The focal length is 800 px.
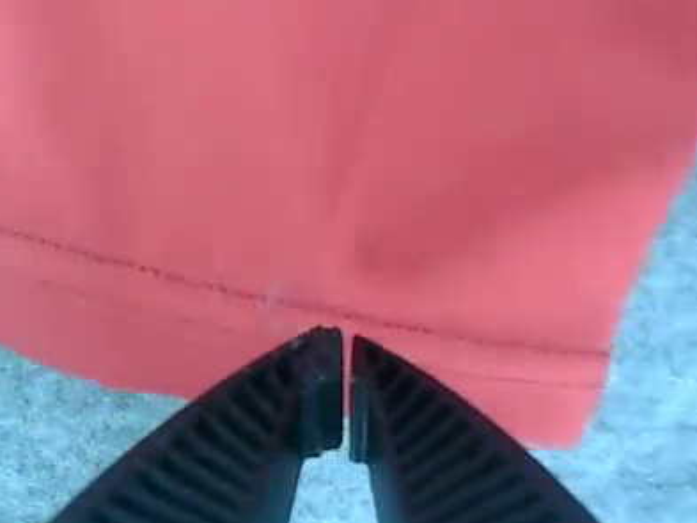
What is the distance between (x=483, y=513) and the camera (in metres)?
0.092

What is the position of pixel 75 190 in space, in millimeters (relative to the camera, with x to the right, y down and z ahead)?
(-50, -13, 151)

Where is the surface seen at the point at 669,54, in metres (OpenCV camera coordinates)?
(0.052, -0.034, 0.126)

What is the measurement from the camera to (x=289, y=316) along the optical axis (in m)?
0.156

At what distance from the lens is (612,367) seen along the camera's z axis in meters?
0.170

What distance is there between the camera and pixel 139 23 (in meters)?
0.136

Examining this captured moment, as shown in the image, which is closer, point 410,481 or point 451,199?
point 410,481

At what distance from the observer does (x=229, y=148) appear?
5.66 inches

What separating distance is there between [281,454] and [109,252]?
6.6cm

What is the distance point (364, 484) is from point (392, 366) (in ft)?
0.260

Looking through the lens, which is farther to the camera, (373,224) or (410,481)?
(373,224)

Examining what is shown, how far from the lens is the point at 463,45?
0.423 ft

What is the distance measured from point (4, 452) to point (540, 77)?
0.505ft

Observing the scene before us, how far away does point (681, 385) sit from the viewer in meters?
0.171

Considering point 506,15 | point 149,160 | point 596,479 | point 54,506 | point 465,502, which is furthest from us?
point 54,506

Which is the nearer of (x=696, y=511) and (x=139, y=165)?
(x=139, y=165)

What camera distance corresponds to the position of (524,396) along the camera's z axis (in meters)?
0.154

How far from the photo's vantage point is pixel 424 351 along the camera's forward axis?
0.501ft

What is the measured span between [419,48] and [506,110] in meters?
0.018

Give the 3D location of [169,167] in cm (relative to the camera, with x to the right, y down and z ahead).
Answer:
(-3.2, -1.7, 14.7)

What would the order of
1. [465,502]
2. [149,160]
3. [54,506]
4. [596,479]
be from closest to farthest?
[465,502], [149,160], [596,479], [54,506]

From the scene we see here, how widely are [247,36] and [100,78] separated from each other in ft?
0.091

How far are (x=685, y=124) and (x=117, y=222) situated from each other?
0.341ft
